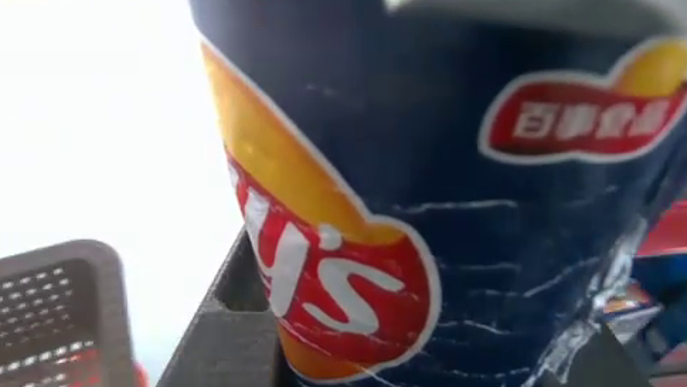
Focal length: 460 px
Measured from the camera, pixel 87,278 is 331 mm away.
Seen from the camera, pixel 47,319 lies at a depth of 337 mm.
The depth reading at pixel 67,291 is 333 mm.
